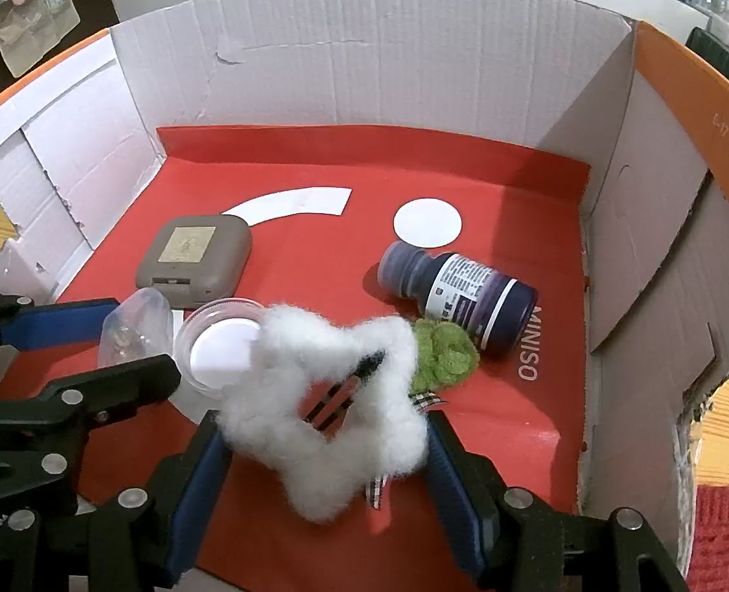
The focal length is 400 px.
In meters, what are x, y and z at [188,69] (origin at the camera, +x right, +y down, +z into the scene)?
(-0.097, -0.132, 0.187)

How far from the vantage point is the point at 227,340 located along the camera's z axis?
0.151 meters

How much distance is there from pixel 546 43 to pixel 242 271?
0.557 ft

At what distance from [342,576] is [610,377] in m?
0.113

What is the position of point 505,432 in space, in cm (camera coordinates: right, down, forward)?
(4.8, 4.5, 12.4)

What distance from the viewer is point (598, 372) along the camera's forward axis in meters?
0.134

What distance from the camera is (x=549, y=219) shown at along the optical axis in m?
0.181

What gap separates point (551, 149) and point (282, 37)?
0.464 feet

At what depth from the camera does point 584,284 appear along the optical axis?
0.523ft

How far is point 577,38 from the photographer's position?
0.407 feet

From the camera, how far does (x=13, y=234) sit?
0.147 m

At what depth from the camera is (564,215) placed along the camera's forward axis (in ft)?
0.597

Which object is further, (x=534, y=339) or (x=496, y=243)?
(x=496, y=243)

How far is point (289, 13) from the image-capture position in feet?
0.512

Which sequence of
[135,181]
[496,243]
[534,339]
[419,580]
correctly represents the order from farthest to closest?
[135,181]
[496,243]
[534,339]
[419,580]

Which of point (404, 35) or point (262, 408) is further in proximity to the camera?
point (404, 35)

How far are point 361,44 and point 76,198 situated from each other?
0.175 meters

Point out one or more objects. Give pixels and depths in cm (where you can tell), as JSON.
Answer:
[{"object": "green tuft", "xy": [445, 352], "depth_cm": 12.2}, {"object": "dark purple bottle", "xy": [461, 296], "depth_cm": 13.2}, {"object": "white fluffy star ornament", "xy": [325, 387]}]
